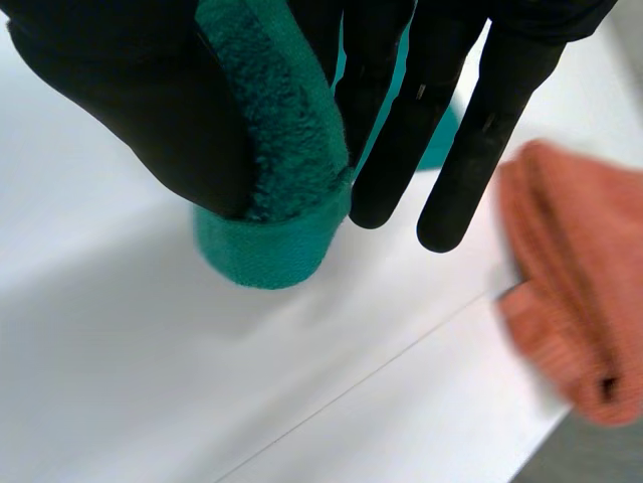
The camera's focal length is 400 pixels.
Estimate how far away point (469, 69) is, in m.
0.376
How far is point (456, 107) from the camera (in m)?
0.354
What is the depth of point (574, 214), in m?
0.309
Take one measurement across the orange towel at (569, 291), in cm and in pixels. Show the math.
True span ~ 21.0 cm
Endpoints: (569, 151), (569, 401)
Apparent span = 401 - 151 = 250 px
